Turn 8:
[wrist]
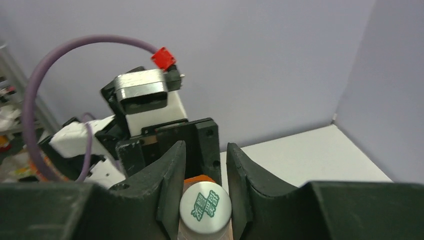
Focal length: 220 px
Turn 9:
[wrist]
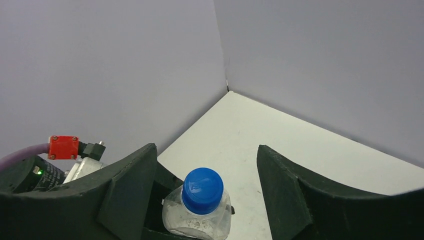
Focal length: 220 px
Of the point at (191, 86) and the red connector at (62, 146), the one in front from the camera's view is the red connector at (62, 146).
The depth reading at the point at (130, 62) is 61.8 cm.
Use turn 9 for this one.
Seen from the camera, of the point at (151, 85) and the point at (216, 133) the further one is the point at (216, 133).
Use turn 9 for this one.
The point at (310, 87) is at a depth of 74.3 cm.
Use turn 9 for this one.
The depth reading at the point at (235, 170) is 75.0 cm.
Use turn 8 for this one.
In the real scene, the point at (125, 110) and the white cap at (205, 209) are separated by 12.1 cm, point to point.
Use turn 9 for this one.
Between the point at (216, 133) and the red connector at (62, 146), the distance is 73.2 cm.
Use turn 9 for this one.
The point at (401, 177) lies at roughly 63.8 cm from the camera.
